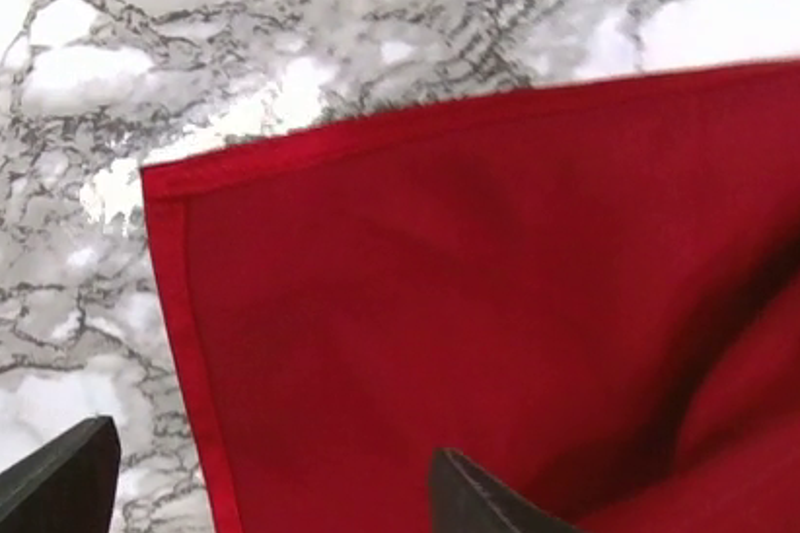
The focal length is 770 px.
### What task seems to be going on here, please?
The gripper seems to be handling a piece of cloth, perhaps to fold it or spread it out.

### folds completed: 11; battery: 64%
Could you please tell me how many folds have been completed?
11 folds have been completed.

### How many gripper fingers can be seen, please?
Two gripper fingers

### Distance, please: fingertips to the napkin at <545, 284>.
Approx. 3.7 in.

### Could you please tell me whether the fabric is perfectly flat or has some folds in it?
The fabric is mostly flat, with some raised folds toward the lower right.

